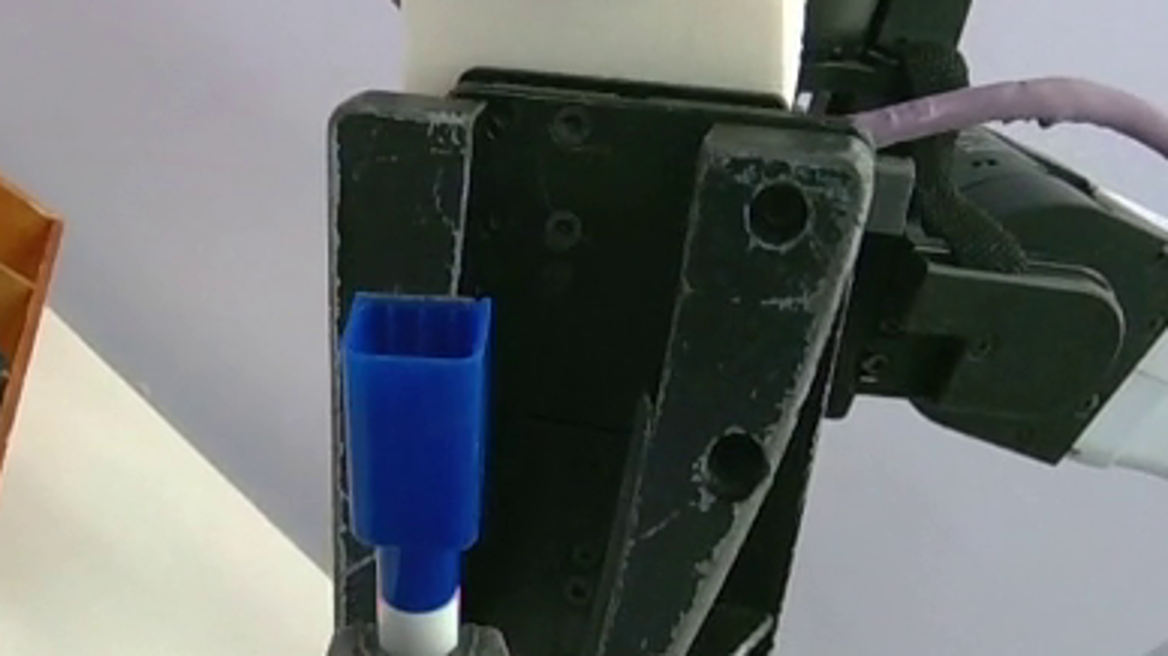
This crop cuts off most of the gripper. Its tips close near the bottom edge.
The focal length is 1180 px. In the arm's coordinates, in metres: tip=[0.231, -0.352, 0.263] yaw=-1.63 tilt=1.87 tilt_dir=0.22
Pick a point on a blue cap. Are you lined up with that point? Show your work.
Blue cap: at (428, 434)
Spot straight below the gripper: below the image
Error right in the image ~ -0.027 m
Error up in the image ~ -0.024 m (as if seen from straight overhead; perspective puts the point's pixel above the landing spot)
Image right, in the arm's axes = (cos(yaw), sin(yaw)) = (cos(-1.63), sin(-1.63)) = (-0.059, -0.998)
Image up, in the arm's axes = (-sin(yaw), cos(yaw)) = (0.998, -0.059)
Move = error right * image right + error up * image up = -0.027 * (-0.059, -0.998) + (-0.024) * (0.998, -0.059) = (-0.022, 0.028) m
Goal = tip + move = (0.231, -0.352) + (-0.022, 0.028) = (0.209, -0.324) m
Distance to move = sqrt((-0.022)**2 + 0.028**2) = 0.036 m
Lined up (within 0.02 m)? 0.036 >= 0.02, so no
